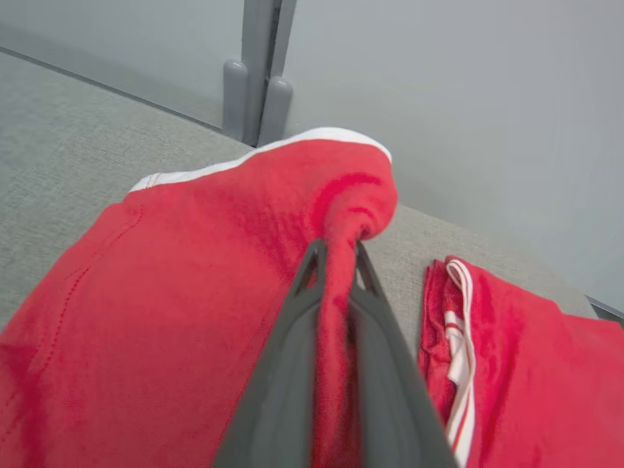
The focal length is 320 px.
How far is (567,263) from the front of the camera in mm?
645

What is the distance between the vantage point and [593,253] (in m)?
0.59

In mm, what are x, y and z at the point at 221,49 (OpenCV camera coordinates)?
(-131, -269, 469)

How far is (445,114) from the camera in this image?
1.475 feet

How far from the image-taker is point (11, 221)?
7.49 inches

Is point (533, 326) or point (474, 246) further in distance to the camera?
point (474, 246)

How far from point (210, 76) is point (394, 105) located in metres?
0.29

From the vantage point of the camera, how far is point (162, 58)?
1.678 feet

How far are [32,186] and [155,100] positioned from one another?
448 mm

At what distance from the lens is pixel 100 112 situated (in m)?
0.25

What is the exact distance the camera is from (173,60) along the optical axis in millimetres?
507

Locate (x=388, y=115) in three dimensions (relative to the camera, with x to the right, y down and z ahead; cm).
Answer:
(11.7, -18.3, 48.2)

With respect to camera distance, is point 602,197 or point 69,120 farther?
point 602,197

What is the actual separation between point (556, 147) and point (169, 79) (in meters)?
0.62

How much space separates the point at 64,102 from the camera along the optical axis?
24.9 cm

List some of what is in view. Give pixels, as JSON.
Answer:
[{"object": "garment", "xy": [184, 273]}]

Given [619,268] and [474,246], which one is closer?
[474,246]

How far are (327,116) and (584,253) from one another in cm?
58.5
